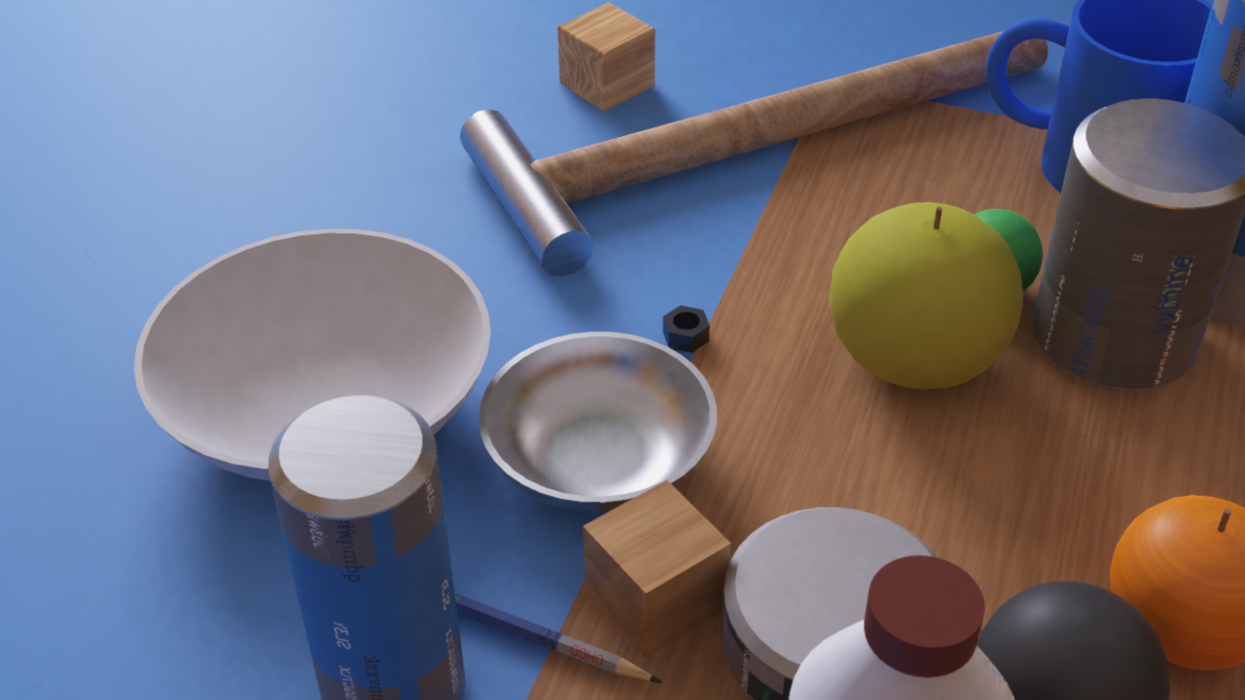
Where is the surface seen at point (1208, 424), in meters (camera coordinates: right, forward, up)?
(0.254, 0.695, -0.032)

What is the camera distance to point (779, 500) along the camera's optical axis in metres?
0.665

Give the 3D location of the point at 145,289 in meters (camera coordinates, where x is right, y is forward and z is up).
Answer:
(-0.228, 0.766, 0.029)

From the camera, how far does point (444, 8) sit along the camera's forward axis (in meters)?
0.950

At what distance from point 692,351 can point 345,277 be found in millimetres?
163

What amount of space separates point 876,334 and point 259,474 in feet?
0.851

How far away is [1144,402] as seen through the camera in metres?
0.705

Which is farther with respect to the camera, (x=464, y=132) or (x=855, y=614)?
(x=464, y=132)

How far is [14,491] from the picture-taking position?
26.46 inches

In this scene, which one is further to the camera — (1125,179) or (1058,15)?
(1058,15)

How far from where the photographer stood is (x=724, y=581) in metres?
0.610

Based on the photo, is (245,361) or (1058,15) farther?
(1058,15)

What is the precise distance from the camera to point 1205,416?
2.292ft

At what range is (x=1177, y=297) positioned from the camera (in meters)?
0.669

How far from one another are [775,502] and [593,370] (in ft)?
0.332

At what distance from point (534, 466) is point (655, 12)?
0.373 m

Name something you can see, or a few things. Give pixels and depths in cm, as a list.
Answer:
- cube (606, 55): 84.7 cm
- can (370, 549): 50.1 cm

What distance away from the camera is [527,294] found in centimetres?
76.2
